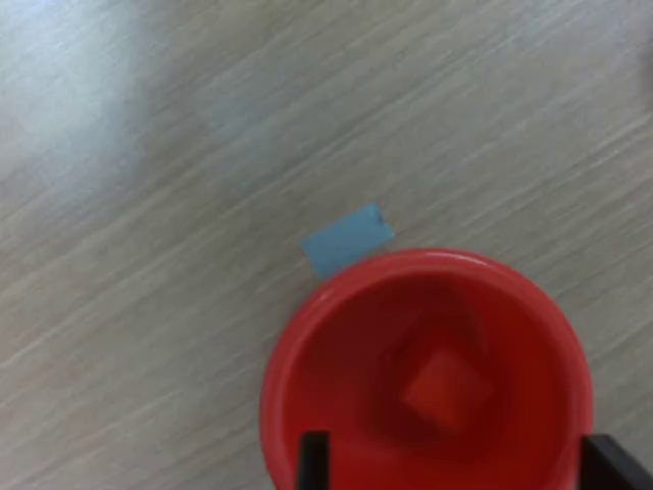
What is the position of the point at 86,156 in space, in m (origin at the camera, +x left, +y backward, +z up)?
(0.090, -0.237, 0.034)

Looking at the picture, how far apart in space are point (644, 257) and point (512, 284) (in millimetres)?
110

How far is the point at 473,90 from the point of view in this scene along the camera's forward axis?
0.244 meters

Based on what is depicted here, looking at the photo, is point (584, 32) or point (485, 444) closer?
point (485, 444)

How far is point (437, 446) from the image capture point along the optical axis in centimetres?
24.3

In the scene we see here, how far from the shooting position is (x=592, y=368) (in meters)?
0.258

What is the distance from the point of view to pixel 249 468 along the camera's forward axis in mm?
252

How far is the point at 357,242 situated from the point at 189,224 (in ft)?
0.217

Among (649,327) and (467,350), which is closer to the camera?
(467,350)

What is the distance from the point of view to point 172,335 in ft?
0.804

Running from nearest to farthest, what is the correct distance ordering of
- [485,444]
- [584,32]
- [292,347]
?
[292,347] → [485,444] → [584,32]

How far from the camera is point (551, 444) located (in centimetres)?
18.9

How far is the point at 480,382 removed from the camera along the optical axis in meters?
0.233

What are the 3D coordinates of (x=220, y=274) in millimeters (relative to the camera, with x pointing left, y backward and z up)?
(41, -244, -11)

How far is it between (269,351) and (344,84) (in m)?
0.109

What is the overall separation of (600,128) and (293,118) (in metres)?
0.121

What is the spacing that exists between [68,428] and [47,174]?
0.099m

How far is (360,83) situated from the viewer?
242 mm

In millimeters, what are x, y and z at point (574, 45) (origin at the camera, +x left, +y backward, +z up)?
(-97, -245, 78)

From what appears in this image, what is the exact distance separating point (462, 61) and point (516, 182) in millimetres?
52

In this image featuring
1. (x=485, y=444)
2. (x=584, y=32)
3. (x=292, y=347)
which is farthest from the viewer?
(x=584, y=32)

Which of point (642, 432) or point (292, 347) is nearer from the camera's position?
point (292, 347)

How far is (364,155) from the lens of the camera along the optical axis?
244mm
